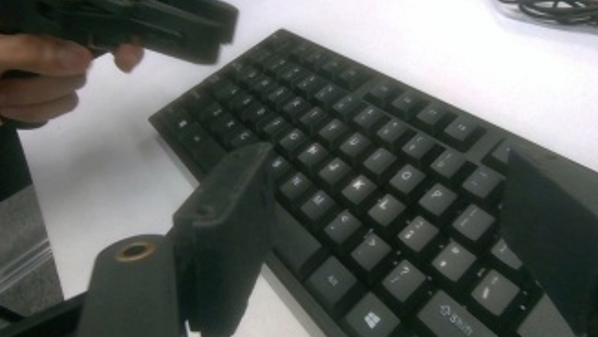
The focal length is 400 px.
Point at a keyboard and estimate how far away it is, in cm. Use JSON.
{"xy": [394, 262], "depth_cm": 16.6}
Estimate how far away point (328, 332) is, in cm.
15.6
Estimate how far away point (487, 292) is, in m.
0.147
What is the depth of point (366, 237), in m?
0.177
